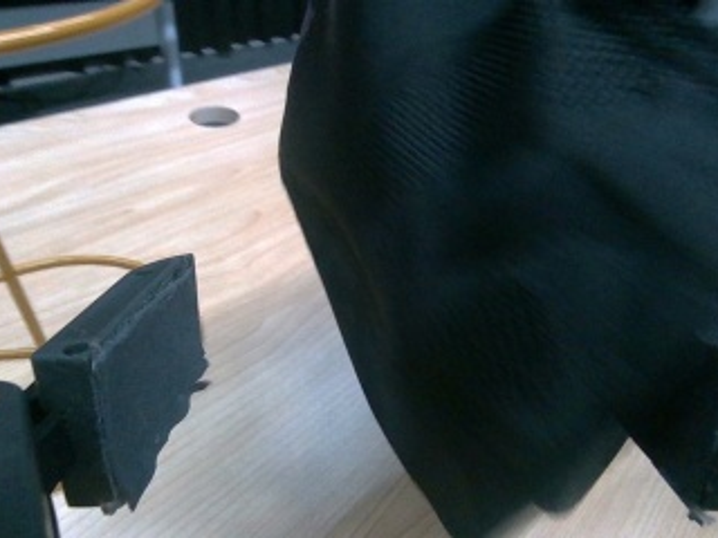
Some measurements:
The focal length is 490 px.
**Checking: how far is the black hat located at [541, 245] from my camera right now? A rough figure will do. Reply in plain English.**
The black hat located at [541, 245] has a depth from the camera of 9 centimetres.

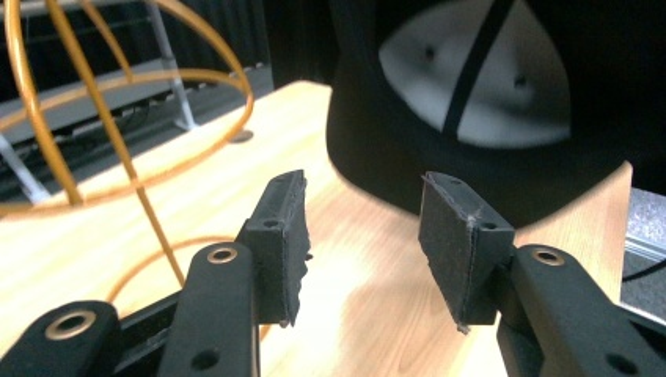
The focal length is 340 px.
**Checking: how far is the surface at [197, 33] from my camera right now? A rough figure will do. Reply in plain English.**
The surface at [197, 33] has a depth from the camera of 222 centimetres.

